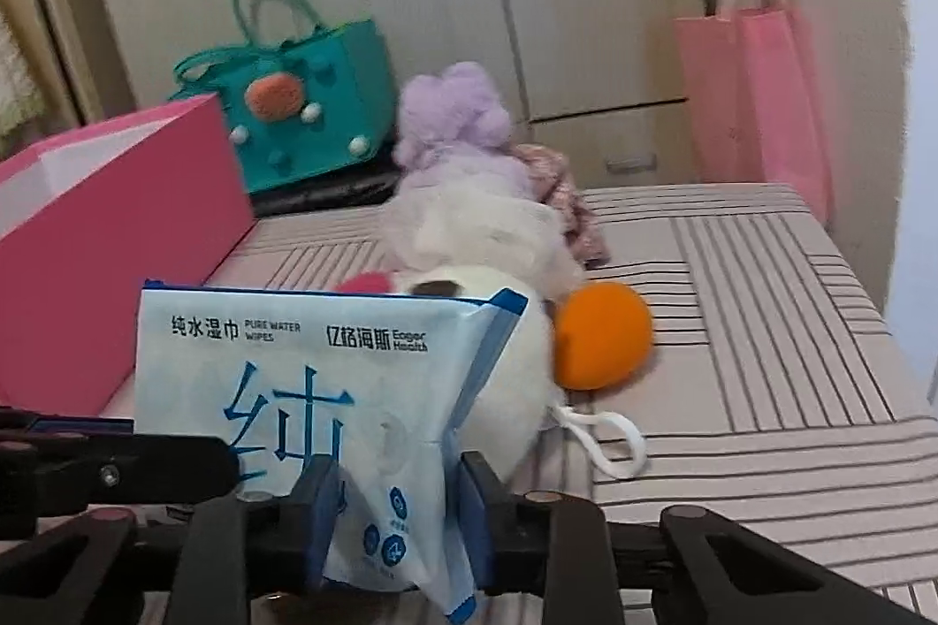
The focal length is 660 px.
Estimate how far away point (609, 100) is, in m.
1.080
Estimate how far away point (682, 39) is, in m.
0.847
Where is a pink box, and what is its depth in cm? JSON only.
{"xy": [3, 294], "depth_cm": 27.1}
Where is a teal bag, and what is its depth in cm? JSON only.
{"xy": [343, 118], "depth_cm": 95.5}
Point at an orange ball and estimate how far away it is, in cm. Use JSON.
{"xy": [603, 326], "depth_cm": 25.1}
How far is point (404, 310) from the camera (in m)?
0.142
